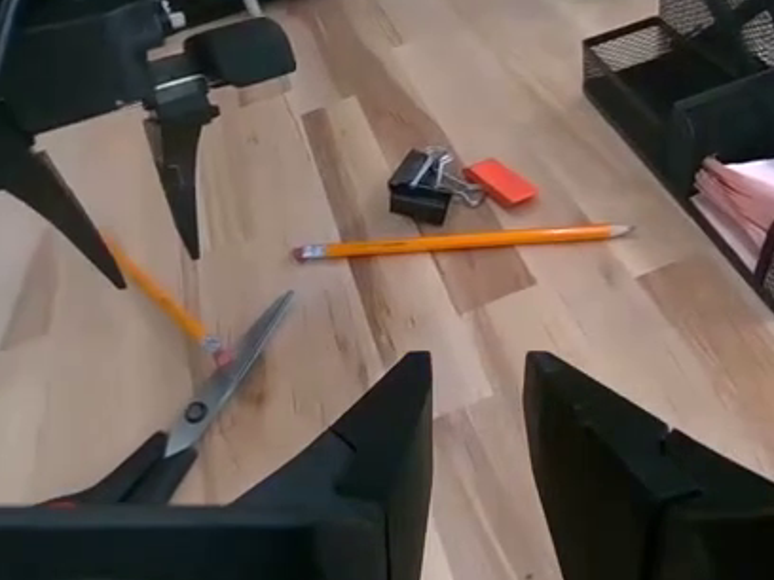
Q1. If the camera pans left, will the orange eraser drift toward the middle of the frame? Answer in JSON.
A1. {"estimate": "no"}

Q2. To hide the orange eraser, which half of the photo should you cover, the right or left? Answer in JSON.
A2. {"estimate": "right"}

